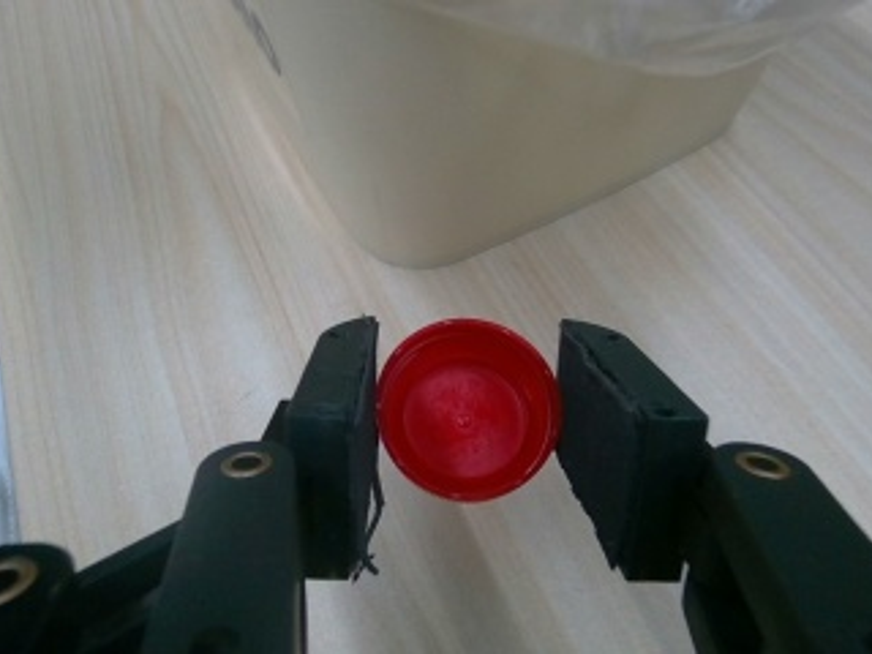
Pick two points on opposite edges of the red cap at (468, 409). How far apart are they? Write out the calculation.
Real size ≈ 2.8 cm
Endpoints: (468, 320), (468, 500)
Apparent size = 500 − 320 = 180 px
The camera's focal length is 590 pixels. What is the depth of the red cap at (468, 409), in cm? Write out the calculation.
Distance from the camera = focal length × real size / apparent size = 590 × 2.8 / 180 = 9.2 cm
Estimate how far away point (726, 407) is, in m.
0.148
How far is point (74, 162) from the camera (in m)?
0.199
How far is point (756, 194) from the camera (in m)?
0.179
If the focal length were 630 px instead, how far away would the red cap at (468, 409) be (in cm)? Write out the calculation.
Distance from the camera = focal length × real size / apparent size = 630 × 2.8 / 180 = 9.8 cm
